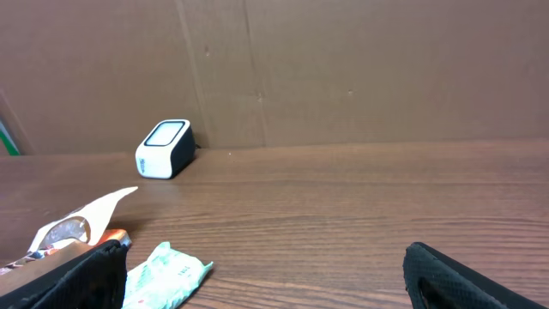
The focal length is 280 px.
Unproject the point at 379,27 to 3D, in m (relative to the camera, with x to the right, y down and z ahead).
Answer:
(0.201, -0.236, 0.516)

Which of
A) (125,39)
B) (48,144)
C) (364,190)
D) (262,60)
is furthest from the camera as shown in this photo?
(48,144)

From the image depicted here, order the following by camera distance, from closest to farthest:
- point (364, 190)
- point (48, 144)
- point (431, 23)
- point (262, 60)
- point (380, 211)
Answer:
point (380, 211), point (364, 190), point (431, 23), point (262, 60), point (48, 144)

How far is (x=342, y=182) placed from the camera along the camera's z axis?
1.575 ft

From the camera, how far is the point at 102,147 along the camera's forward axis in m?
0.796

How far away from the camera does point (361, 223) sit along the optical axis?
1.249 feet

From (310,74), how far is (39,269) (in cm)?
51.9

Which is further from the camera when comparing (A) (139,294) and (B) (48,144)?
(B) (48,144)

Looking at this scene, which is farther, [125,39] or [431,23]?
[125,39]

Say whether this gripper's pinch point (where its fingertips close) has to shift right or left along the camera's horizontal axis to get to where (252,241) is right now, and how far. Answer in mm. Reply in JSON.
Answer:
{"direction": "left", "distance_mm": 26}

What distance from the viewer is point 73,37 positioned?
2.187ft

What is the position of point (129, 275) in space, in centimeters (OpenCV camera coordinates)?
(-16.0, 13.8, 31.0)

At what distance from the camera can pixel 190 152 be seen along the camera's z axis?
25.08 inches

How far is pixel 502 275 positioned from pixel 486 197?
0.145 m

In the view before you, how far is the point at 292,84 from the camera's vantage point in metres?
0.597

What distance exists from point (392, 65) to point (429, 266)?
0.536 meters

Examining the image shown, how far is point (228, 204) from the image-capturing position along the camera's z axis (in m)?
0.464

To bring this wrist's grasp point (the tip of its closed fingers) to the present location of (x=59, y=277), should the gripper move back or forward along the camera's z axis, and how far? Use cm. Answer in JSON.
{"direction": "back", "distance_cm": 2.9}

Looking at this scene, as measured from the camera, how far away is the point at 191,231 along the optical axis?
0.412m

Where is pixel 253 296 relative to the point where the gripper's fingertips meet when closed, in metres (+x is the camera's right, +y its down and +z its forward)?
(-0.020, 0.119, 0.204)

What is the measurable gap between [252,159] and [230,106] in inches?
5.47

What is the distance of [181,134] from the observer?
1.940 ft

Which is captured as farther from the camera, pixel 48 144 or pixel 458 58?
pixel 48 144

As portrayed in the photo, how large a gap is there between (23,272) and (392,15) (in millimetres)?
634

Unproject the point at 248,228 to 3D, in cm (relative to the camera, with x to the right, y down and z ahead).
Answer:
(-3.4, 10.9, 40.2)

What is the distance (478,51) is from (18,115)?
46.46 inches

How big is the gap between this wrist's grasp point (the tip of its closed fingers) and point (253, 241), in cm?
29.5
